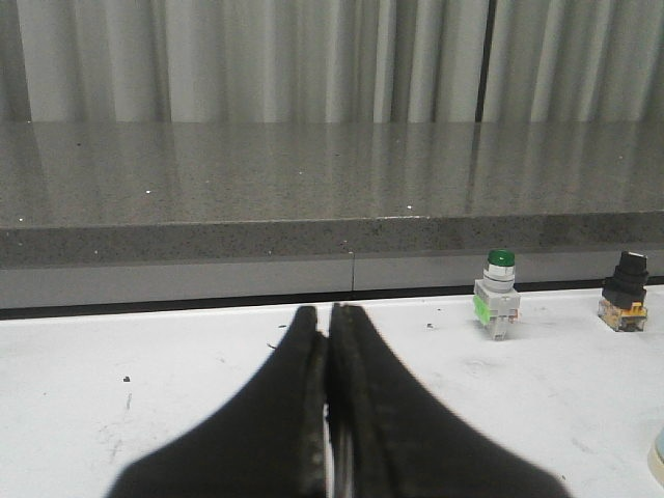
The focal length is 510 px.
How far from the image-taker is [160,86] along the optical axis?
1087 millimetres

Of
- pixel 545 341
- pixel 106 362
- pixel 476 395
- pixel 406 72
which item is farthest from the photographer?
pixel 406 72

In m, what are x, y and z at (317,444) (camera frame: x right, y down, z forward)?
(-0.002, 0.030, 0.070)

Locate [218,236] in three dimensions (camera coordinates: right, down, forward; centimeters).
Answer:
(-11.4, 1.0, 50.7)

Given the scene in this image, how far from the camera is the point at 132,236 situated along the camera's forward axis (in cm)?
49.6

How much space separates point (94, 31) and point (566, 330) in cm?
99.1

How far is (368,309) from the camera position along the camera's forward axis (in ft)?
1.753

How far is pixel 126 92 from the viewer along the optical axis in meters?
1.045

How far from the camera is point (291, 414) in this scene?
73 millimetres

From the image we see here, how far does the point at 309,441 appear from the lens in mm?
68

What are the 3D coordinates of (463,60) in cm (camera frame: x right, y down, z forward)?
(28.4, -36.0, 111.5)

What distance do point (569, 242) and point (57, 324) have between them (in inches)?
21.09

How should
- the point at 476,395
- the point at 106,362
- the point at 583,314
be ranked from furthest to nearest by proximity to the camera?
the point at 583,314 → the point at 106,362 → the point at 476,395

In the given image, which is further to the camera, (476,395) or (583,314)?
(583,314)

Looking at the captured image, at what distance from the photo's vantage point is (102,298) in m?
0.522

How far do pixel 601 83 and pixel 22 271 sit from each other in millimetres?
1212

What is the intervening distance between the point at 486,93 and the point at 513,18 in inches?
6.38

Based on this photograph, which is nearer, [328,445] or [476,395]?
[328,445]

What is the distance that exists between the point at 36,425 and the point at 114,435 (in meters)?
0.060

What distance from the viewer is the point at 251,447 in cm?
6.4

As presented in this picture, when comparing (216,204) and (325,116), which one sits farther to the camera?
(325,116)

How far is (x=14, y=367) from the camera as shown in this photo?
1.423 ft

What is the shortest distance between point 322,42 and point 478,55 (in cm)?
34.3
